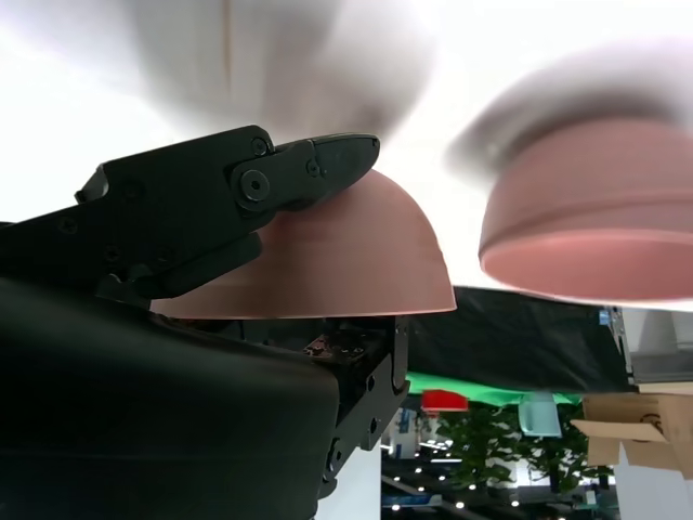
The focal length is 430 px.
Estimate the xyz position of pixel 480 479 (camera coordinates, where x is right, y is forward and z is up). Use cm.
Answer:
(97.2, 314.7, -161.1)

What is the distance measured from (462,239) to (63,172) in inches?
12.54

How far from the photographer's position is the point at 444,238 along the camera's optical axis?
0.39 meters

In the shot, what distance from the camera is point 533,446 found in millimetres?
3247

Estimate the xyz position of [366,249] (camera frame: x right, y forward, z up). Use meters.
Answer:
(0.005, 0.131, 0.004)

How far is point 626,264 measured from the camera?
0.26 m

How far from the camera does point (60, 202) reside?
0.32 metres

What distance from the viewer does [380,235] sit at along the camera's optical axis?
0.441ft

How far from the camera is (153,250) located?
7.6 centimetres

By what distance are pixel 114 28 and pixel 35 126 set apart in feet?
0.33

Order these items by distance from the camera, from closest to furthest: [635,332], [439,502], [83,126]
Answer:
1. [83,126]
2. [635,332]
3. [439,502]

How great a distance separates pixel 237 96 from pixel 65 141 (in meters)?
0.12

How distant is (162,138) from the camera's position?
9.48 inches

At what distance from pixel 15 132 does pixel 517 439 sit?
365.9 centimetres

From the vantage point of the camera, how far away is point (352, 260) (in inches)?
5.03

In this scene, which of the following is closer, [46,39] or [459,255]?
[46,39]

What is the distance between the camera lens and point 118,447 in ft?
0.19

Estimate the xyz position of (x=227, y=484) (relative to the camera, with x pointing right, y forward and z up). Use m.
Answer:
(-0.020, 0.069, -0.036)

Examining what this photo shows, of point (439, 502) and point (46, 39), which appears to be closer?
point (46, 39)

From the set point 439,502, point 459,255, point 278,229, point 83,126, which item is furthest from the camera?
point 439,502

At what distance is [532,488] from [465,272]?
443.4 centimetres

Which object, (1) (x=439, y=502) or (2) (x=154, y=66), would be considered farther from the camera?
(1) (x=439, y=502)
